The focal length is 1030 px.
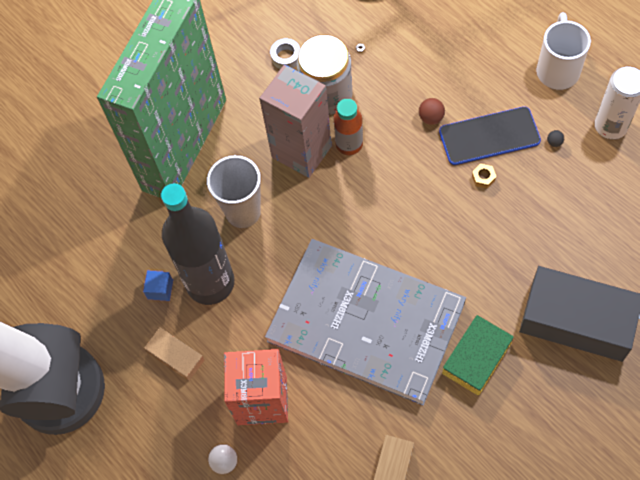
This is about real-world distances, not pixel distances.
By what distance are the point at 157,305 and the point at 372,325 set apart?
330 mm

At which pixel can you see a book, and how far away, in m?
(366, 321), 1.504 m

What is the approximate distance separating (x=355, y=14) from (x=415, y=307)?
549 mm

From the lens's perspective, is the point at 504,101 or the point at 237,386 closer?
the point at 237,386

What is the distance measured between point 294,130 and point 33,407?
0.536m

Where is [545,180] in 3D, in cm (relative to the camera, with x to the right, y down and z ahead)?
(35.3, -9.3, 160.7)

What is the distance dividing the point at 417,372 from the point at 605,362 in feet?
0.899

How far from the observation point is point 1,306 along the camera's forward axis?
1.573 meters

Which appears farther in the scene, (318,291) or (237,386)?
(318,291)

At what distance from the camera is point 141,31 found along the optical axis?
4.656 feet

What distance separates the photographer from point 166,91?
1453 mm

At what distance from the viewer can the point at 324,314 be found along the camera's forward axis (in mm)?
1512

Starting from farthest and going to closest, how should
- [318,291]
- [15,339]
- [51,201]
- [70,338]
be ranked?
[51,201], [318,291], [70,338], [15,339]

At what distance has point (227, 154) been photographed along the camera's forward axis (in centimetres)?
165.8

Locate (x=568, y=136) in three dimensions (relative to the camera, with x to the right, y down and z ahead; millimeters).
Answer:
(396, -165, 1636)

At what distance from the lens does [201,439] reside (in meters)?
1.472

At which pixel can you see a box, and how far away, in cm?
(296, 120), 147.7 cm

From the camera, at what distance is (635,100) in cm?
152.1

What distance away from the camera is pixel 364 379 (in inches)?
58.58
